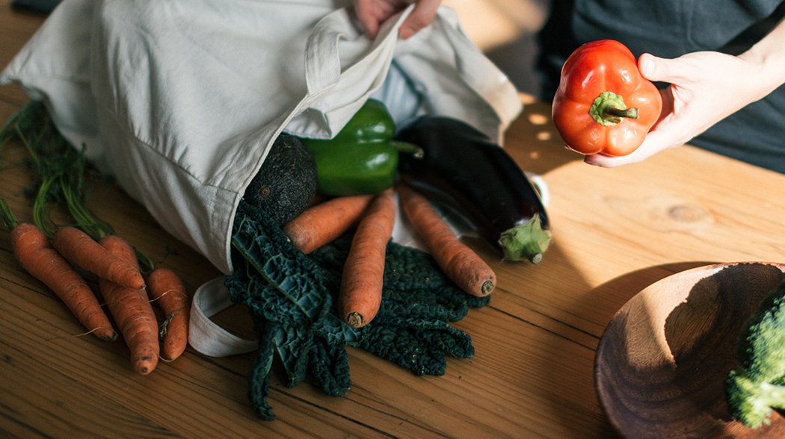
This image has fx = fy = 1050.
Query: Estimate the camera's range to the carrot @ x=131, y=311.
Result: 89.3 cm
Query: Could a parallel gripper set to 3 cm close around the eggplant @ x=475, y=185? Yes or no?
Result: No
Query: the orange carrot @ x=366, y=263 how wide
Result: 3.4 cm
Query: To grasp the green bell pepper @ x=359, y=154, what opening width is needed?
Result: 9.5 cm
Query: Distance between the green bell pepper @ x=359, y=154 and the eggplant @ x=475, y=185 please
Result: 11.6 cm
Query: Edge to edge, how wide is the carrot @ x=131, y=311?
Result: 3.4 cm
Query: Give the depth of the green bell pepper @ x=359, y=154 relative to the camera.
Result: 101.1 cm
